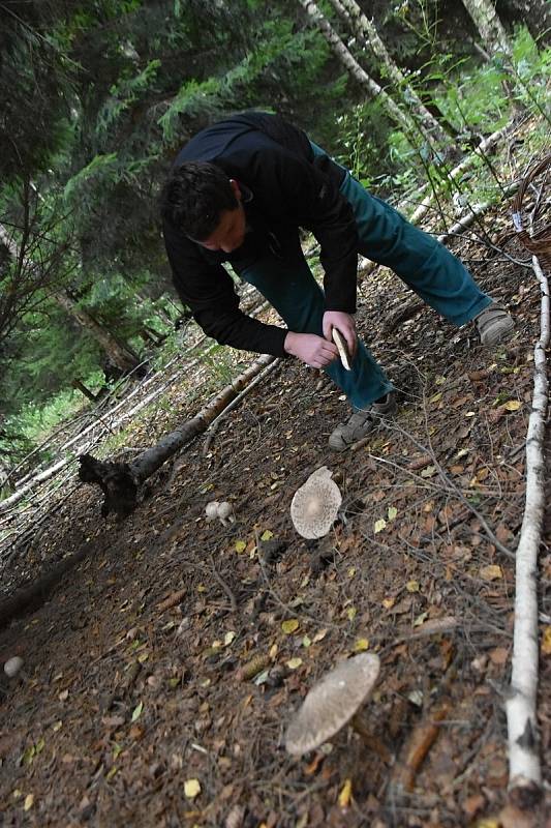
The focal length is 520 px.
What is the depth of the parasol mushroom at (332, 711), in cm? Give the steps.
Edges: (378, 655), (288, 753)
Actual size ≈ 37.8 cm
Apparent size = √((378 − 288)² + (753 − 655)²) = 133 px
Distance from the camera = focal length × actual size / apparent size = 520 × 37.8 / 133 = 147.8 cm
